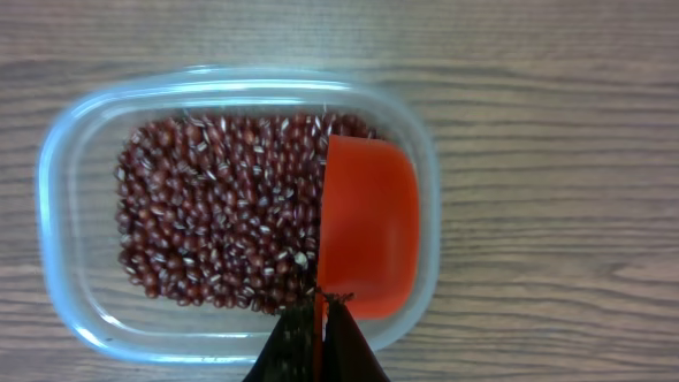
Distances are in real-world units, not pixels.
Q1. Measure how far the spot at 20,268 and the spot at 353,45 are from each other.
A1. About 0.235 meters.

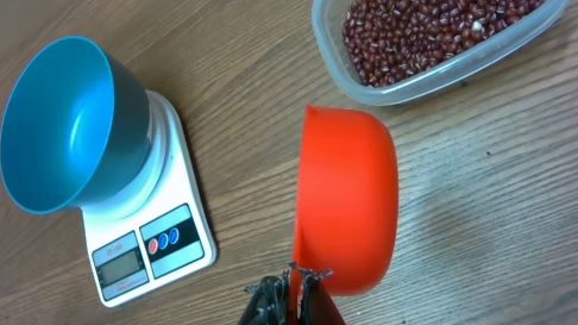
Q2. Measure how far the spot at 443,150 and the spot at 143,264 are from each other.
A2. About 0.303 meters.

